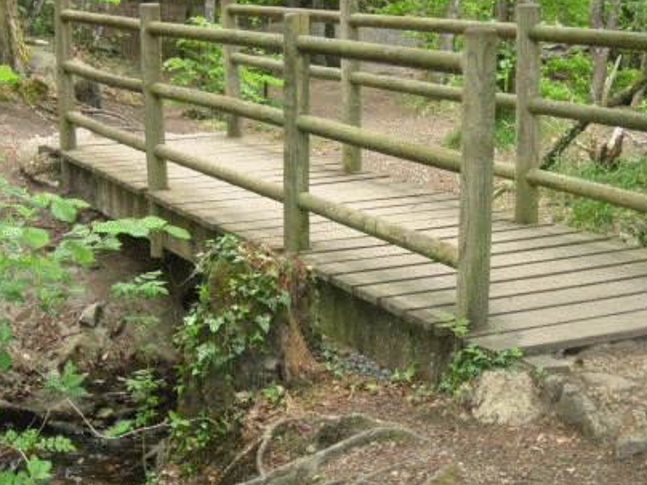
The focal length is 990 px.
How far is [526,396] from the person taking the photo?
4.33 m

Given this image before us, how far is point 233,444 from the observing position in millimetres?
4950

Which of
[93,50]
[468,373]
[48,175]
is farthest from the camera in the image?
[93,50]

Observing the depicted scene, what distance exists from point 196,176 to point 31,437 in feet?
11.8

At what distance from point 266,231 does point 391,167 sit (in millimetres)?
4817

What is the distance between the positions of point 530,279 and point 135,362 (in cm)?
369

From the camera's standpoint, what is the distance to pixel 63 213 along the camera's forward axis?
3.76 metres

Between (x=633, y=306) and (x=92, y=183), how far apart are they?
17.5ft

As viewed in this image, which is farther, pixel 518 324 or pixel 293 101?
pixel 293 101

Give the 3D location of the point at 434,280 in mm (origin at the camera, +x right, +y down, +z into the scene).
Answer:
(594, 205, 5267)

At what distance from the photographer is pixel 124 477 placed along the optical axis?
244 inches

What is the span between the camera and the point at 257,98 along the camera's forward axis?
12.2 metres

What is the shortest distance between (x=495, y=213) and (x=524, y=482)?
3.52 m

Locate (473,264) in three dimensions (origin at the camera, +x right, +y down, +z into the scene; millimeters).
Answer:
(686, 103, 4521)

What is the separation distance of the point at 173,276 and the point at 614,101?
13.1 feet

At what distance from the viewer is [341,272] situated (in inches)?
212

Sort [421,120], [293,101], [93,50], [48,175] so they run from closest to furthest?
[293,101], [48,175], [421,120], [93,50]

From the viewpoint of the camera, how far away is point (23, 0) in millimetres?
16750

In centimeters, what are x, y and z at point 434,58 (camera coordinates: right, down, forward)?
(52, -86, 464)

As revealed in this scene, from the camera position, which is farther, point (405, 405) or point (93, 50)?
point (93, 50)

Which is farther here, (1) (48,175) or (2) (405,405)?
(1) (48,175)

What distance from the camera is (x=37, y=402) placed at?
284 inches

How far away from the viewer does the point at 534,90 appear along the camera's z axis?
609cm
